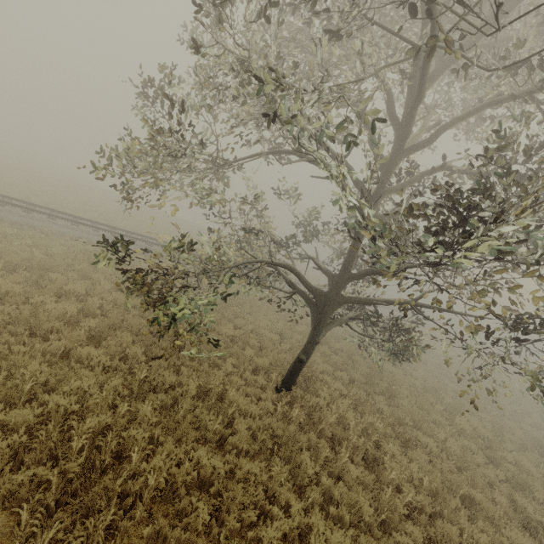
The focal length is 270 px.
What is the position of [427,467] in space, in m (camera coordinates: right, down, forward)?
(4.43, 5.58, 7.77)

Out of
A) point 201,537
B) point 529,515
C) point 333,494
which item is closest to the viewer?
point 201,537

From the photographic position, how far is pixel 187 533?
13.6 ft

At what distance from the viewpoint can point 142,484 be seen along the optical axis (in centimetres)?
459

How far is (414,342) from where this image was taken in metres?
9.56

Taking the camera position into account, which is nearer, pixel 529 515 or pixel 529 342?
pixel 529 342

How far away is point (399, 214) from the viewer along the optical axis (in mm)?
4777

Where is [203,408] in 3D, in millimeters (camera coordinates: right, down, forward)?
(-1625, 3241, 6461)

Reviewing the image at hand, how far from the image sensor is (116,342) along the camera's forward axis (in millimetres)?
8086

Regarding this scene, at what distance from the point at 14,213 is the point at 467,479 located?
22420 millimetres

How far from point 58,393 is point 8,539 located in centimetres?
243

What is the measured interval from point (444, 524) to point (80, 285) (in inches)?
500

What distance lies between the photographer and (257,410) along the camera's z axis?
750 cm

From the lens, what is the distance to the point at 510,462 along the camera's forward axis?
10820mm

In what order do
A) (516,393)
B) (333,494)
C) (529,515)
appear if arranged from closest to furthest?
(333,494) → (529,515) → (516,393)

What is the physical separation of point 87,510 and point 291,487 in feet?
12.3

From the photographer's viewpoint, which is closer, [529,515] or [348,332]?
[529,515]

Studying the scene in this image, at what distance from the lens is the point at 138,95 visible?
7.84 m

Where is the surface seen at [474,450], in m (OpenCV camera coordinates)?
(7.76, 6.85, 10.41)

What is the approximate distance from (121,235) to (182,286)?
1.78 meters

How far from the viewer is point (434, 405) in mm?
13375

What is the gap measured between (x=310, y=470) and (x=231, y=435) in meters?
2.02

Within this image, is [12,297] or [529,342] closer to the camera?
[529,342]
